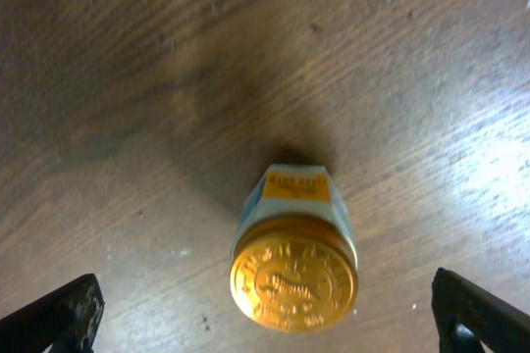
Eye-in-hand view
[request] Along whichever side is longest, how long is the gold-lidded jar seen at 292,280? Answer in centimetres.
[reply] 6.0
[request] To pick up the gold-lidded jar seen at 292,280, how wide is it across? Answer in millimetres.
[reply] 36
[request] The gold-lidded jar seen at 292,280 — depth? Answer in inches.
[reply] 3.7
